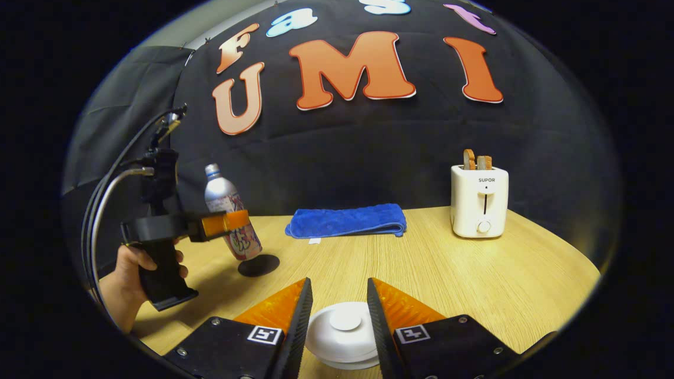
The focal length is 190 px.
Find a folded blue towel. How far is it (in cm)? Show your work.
Pixel: (347, 220)
Endpoints: (286, 227), (405, 219)
Apparent size = √((405 - 286)² + (227 - 219)²) = 119 px
Actual size ≈ 34.5 cm
Distance = focal length × actual size / apparent size = 190 × 34.5 / 119 = 55.1 cm
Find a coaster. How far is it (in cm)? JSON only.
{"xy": [259, 265], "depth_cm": 37.0}
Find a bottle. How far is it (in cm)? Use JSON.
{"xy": [223, 199], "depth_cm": 26.2}
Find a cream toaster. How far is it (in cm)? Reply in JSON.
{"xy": [480, 202], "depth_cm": 29.4}
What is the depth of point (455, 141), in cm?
44.7
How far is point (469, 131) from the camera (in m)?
0.42
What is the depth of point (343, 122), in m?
0.52
